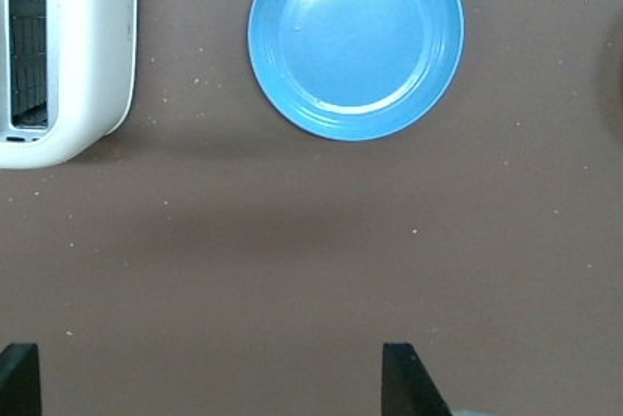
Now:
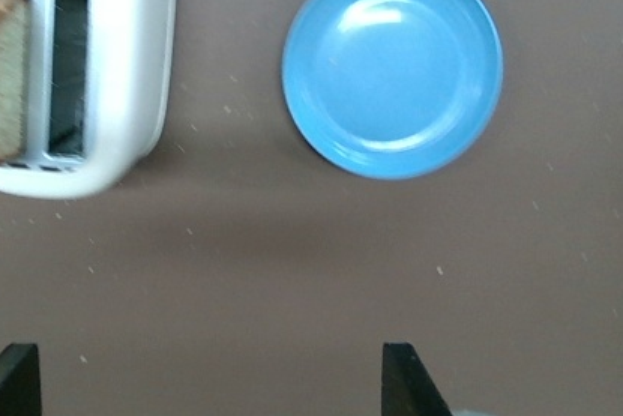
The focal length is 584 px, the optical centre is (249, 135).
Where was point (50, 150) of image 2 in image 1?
[14, 122]
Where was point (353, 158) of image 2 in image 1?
[323, 123]
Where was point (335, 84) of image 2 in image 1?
[301, 51]
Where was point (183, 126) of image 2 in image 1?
[155, 99]
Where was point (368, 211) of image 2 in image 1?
[341, 175]
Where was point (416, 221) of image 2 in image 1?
[389, 183]
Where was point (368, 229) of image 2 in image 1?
[342, 193]
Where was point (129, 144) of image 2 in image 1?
[94, 113]
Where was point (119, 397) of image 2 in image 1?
[106, 369]
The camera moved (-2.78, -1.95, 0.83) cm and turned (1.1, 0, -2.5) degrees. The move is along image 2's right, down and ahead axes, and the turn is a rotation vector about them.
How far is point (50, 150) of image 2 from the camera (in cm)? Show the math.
In image 1: (14, 122)
Lens distortion: small
Corrected for the turn = (14, 122) rotated by (-1.1, 0, 2.5) degrees = (15, 123)
Shift in x = 15 - 50 = -35 px
Pixels from centre = 15 - 249 = -234 px
Depth = (focal length * move right - pixels from centre * move ahead) / shift = (584 * (-2.78) - (-234) * 0.83) / (-35) = (-1623.52 - (-194.22)) / (-35) = -1429.3 / (-35) = 40.8 cm
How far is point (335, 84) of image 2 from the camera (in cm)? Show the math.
In image 1: (301, 51)
Lens distortion: small
Corrected for the turn = (301, 51) rotated by (-1.1, 0, 2.5) degrees = (304, 65)
Shift in x = 304 - 335 = -31 px
Pixels from centre = 304 - 249 = 55 px
Depth = (focal length * move right - pixels from centre * move ahead) / shift = (584 * (-2.78) - 55 * 0.83) / (-31) = (-1623.52 - 45.65) / (-31) = -1669.17 / (-31) = 53.8 cm
